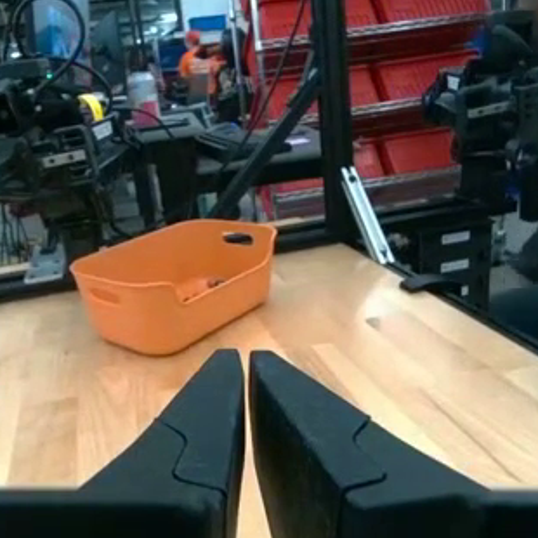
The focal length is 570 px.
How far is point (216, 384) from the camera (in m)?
0.09
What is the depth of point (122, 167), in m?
0.88
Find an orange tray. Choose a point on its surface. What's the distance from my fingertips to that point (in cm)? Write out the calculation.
Where the fingertips would meet: at (256, 371), depth: about 11.0 cm
Orange tray: at (217, 255), depth: about 66.7 cm
Ahead = object depth - fingertip depth = 66.7 - 11.0 = 55.7 cm
Right of the fingertips: about 0.6 cm
Down from the fingertips: about -3.9 cm
Distance = sqrt(ahead^2 + right^2 + down^2) = sqrt(55.7^2 + 0.6^2 + (-3.9)^2) = 55.8 cm
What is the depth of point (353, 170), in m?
0.76
